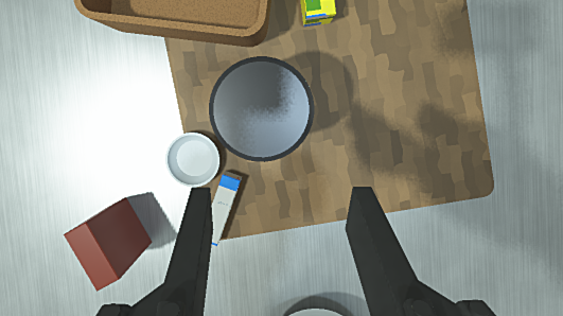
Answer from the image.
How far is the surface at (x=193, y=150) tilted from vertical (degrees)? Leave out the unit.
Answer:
90
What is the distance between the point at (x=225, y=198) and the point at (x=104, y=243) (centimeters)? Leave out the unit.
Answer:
11
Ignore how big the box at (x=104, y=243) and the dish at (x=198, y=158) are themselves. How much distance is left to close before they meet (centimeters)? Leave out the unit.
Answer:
6
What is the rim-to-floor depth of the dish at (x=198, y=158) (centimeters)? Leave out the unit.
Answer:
1
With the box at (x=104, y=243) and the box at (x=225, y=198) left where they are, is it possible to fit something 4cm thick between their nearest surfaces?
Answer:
yes
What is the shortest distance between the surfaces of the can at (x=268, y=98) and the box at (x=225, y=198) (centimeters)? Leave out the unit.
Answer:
4
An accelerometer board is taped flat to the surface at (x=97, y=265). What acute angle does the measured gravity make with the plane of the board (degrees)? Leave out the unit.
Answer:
90
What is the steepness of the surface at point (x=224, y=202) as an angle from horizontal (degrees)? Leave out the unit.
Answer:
1
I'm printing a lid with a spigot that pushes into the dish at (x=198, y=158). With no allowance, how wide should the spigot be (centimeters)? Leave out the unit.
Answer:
5
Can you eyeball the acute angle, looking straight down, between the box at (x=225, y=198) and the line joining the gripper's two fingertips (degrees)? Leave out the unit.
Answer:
71
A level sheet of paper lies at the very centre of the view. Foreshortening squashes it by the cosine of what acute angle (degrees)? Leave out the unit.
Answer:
9
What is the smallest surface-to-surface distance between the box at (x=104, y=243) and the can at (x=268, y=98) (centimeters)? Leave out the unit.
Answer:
13
